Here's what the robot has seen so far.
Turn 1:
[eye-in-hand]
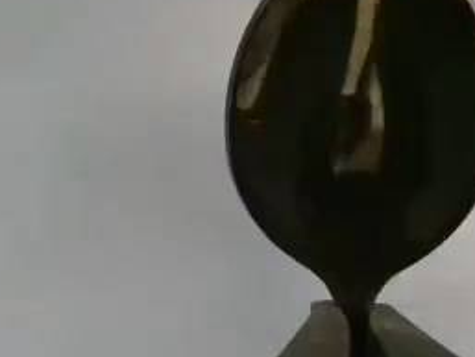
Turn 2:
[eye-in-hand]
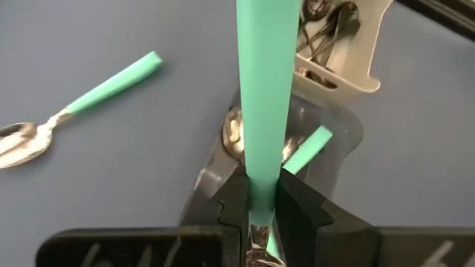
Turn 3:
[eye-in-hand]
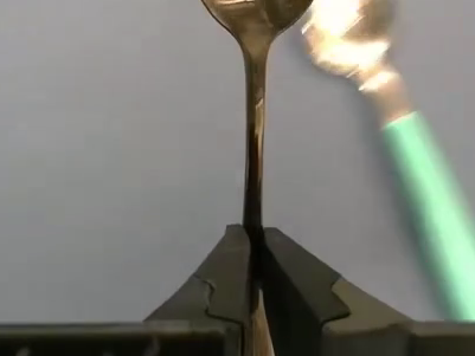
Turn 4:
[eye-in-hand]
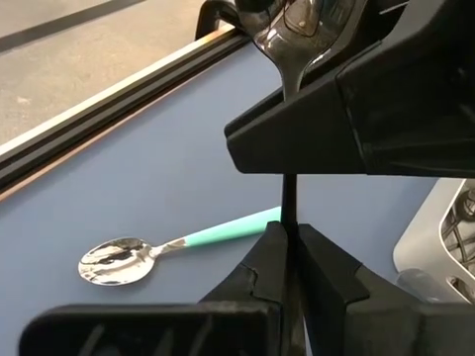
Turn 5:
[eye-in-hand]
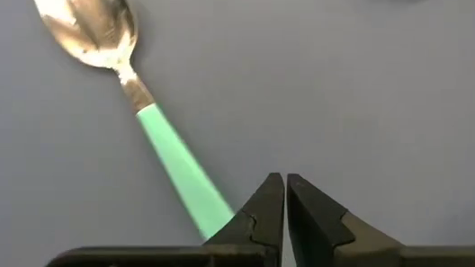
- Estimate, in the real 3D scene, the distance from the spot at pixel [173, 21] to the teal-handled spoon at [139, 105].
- 0.048 m
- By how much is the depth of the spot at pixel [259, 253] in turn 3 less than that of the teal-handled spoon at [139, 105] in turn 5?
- 0.061 m
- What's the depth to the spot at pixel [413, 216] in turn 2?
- 0.334 m
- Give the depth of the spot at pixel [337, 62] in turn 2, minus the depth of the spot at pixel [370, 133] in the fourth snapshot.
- 0.264 m
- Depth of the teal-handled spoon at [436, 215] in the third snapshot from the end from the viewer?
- 0.167 m
